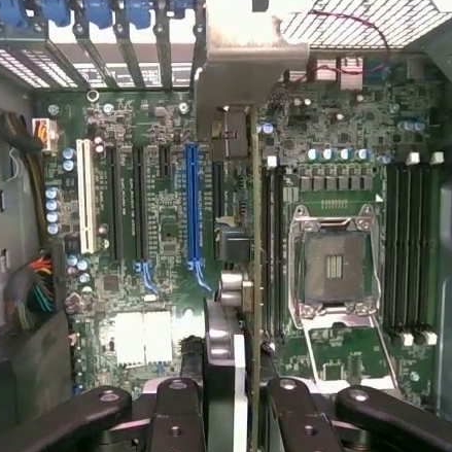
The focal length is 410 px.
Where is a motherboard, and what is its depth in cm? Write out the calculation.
Position in the image: (142, 205)
Endpoints: (48, 231), (436, 239)
Size in pixels = sqrt((436 - 48)^2 + (239 - 231)^2) = 388 px
Actual size ≈ 31.5 cm
Depth = focal length * actual size / size in pixels = 410 * 31.5 / 388 = 33.3 cm
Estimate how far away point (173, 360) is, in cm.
33.1
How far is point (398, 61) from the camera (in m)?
0.31
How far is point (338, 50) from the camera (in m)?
0.28
